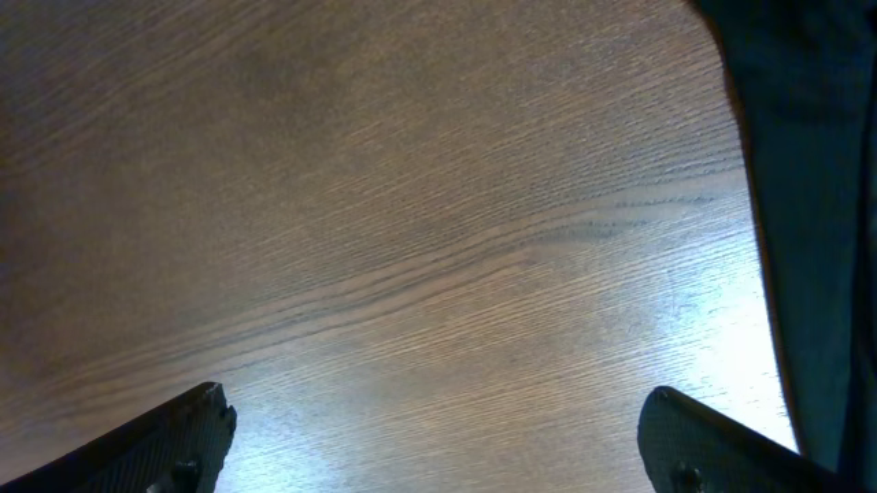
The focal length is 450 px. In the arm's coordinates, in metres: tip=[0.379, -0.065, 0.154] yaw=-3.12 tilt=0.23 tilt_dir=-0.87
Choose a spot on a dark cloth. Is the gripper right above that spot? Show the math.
Dark cloth: at (816, 206)
Spot straight below the gripper: (478, 236)
Offset right in the image ~ 0.163 m
Offset up in the image ~ 0.024 m
Image right, in the arm's axes = (cos(yaw), sin(yaw)) = (cos(-3.12), sin(-3.12)) = (-1.000, -0.022)
Image up, in the arm's axes = (-sin(yaw), cos(yaw)) = (0.022, -1.000)
Move = offset right * image right + offset up * image up = 0.163 * (-1.000, -0.022) + 0.024 * (0.022, -1.000) = (-0.162, -0.028) m
New position = tip + move = (0.379, -0.065) + (-0.162, -0.028) = (0.217, -0.093) m
Distance to move = sqrt((-0.162)**2 + (-0.028)**2) = 0.164 m
Lined up (within 0.02 m)? 0.164 >= 0.02, so no
